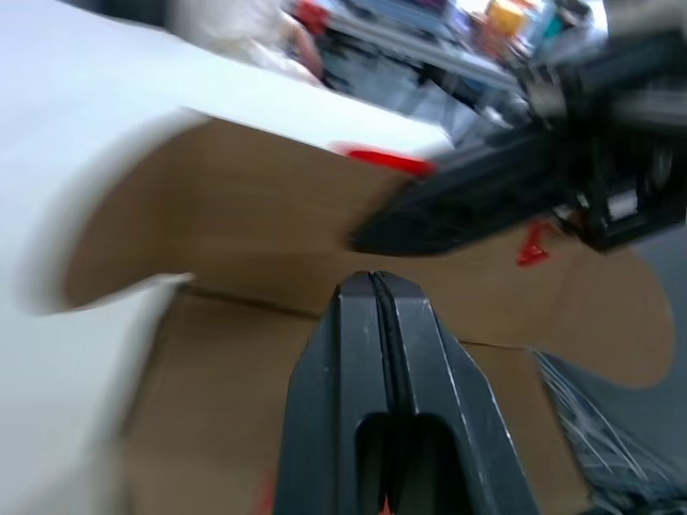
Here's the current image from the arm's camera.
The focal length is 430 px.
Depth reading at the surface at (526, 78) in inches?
About 5.3 in.
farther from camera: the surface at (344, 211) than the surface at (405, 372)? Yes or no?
Yes.
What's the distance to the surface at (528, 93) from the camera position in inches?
About 5.3 in.
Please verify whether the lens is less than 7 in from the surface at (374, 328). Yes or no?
Yes.
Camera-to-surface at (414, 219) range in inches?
About 5.5 in.
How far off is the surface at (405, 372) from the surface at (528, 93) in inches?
About 4.5 in.
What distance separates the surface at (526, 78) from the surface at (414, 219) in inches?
About 2.3 in.
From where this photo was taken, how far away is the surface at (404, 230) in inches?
About 5.7 in.
